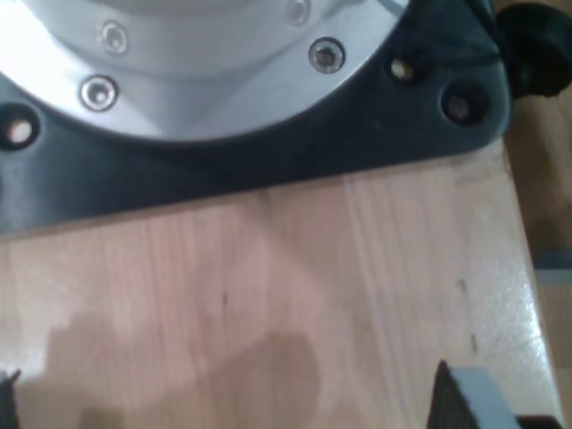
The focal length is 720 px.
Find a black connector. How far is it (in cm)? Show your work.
Pixel: (544, 45)
Opposite edges: (557, 10), (557, 95)
Size in pixels = 95 - 10 = 85 px
Real size ~ 2.2 cm
Depth = focal length * real size / size in pixels = 720 * 2.2 / 85 = 18.6 cm
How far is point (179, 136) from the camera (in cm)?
16.1
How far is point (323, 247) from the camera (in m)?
0.184
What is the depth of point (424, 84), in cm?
18.6
